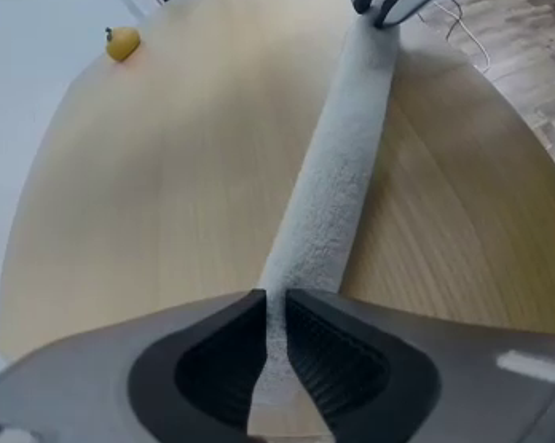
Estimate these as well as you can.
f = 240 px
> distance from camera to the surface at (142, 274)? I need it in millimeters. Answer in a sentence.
In camera coordinates, the surface at (142, 274) has a depth of 213 mm.
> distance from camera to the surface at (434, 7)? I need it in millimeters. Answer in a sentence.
In camera coordinates, the surface at (434, 7) has a depth of 972 mm.
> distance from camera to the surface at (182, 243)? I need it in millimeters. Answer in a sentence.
In camera coordinates, the surface at (182, 243) has a depth of 204 mm.
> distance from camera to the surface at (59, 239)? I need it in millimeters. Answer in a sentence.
In camera coordinates, the surface at (59, 239) has a depth of 312 mm.
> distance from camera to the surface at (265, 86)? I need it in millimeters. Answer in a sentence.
In camera coordinates, the surface at (265, 86) has a depth of 221 mm.
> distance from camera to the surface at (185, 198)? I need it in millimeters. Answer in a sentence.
In camera coordinates, the surface at (185, 198) has a depth of 218 mm.
